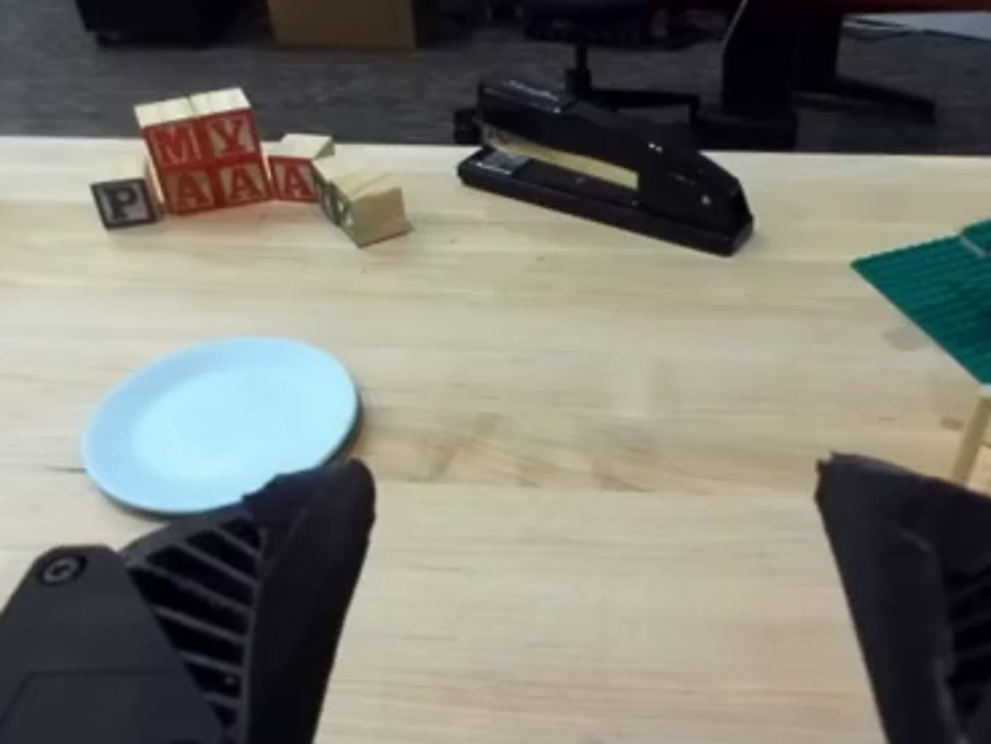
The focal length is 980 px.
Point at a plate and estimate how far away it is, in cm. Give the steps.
Location: (231, 413)
Endpoints: (92, 478), (342, 366)
Size in the image = √((342 − 92)² + (478 − 366)²) = 274 px
Physical size ≈ 11.3 cm
Distance from the camera = focal length × physical size ÷ size in the image = 980 × 11.3 ÷ 274 = 40.4 cm
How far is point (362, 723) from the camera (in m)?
0.321
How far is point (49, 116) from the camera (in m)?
2.740
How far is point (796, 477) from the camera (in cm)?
40.6
